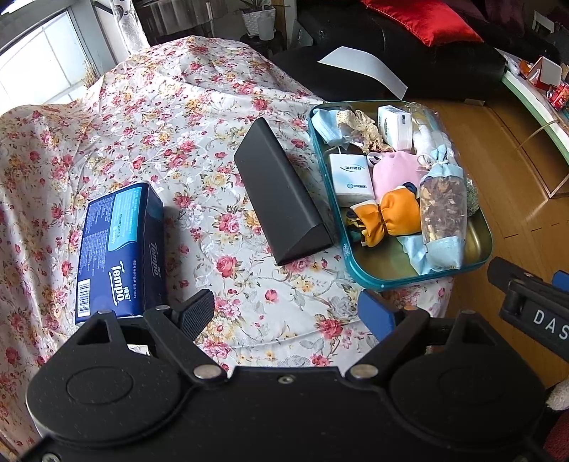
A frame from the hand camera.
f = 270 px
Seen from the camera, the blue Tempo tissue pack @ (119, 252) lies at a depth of 22.0cm.
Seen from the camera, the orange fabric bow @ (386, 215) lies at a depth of 25.7cm.
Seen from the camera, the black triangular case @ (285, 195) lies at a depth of 24.9cm.
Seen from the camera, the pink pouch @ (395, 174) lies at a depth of 28.3cm.
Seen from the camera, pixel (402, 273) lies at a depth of 27.2cm.
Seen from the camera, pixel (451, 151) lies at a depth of 27.3cm.
